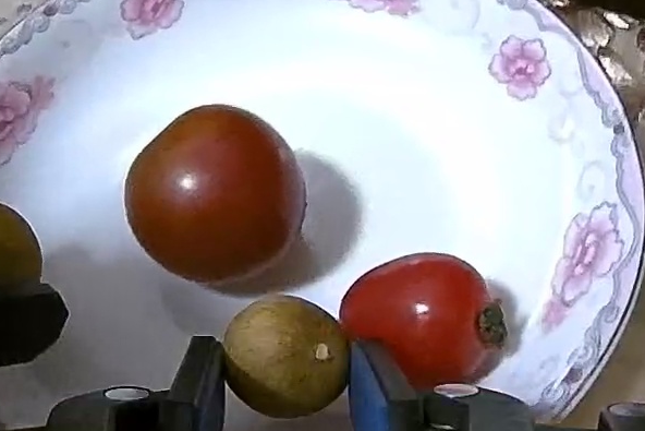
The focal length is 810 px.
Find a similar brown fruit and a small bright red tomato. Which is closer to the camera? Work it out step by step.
Similar brown fruit: pixel (284, 354), depth ≈ 13.8 cm
Small bright red tomato: pixel (420, 301), depth ≈ 16.3 cm
Compare the depths: 13.8 < 16.3
Answer: similar brown fruit
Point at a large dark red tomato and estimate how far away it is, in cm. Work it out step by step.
Position in the image: (214, 192)
Endpoints: (155, 262), (281, 136)
Apparent size = sqrt((281 - 155)^2 + (262 - 136)^2) = 178 px
Physical size ≈ 4.1 cm
Distance from the camera = focal length * physical size / apparent size = 810 * 4.1 / 178 = 18.7 cm
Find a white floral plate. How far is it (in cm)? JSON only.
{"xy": [393, 69], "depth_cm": 23.5}
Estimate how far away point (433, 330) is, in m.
0.161
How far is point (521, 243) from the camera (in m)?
0.194
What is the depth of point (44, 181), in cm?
22.0
